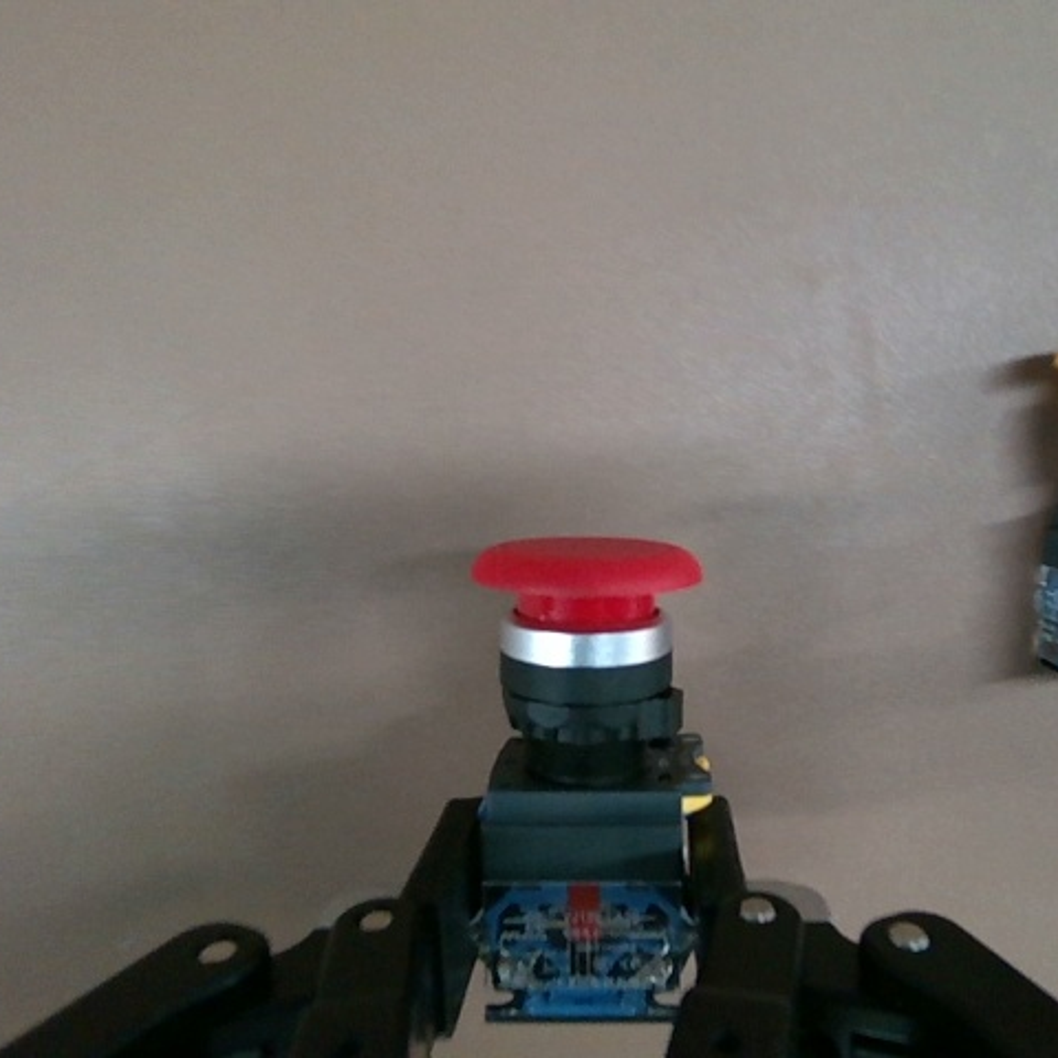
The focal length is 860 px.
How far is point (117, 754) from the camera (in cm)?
20.4
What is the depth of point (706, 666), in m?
0.205
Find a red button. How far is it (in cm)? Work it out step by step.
Location: (576, 583)
Edges: (483, 585), (693, 585)
Apparent size = 693 - 483 = 210 px
Actual size ≈ 3.7 cm
Depth = focal length · actual size / apparent size = 860 · 3.7 / 210 = 15.2 cm
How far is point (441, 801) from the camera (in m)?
0.207
